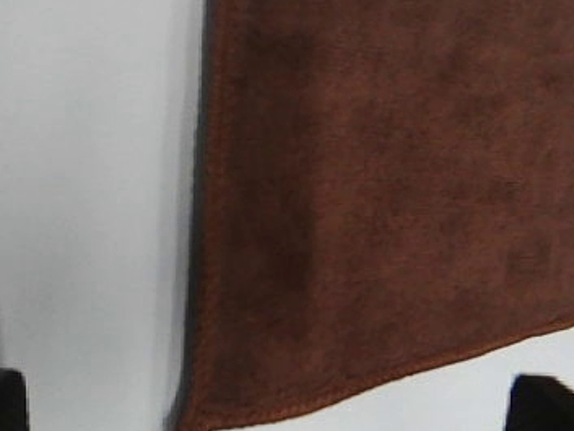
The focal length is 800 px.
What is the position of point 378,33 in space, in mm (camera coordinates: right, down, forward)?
(21, -42, 187)

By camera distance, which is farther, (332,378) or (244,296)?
(332,378)

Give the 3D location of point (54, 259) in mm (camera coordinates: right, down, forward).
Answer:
(-41, 8, 141)

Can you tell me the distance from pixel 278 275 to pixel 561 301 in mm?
130

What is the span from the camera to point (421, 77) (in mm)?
201

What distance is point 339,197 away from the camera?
0.614 feet

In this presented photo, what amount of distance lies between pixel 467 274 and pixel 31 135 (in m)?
0.135

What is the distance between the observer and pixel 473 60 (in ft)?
0.700

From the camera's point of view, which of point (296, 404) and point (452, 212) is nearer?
point (296, 404)

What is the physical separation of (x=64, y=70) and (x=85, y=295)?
0.040 meters

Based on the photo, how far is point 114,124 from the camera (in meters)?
0.145

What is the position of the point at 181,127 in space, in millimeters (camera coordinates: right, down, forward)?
(-20, -17, 155)

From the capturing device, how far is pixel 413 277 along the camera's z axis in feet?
0.692

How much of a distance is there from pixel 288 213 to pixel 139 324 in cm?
4.2

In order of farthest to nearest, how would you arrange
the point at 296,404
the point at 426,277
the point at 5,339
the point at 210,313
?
the point at 426,277
the point at 296,404
the point at 210,313
the point at 5,339

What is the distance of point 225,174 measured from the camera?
0.536ft

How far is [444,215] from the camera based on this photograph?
8.50 inches

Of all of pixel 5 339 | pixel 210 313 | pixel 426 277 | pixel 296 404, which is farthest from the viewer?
pixel 426 277

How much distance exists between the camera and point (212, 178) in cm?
16.2

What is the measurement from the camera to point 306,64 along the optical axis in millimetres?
174

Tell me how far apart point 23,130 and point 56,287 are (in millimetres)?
28

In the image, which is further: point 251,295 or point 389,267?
point 389,267

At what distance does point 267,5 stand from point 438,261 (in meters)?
0.089
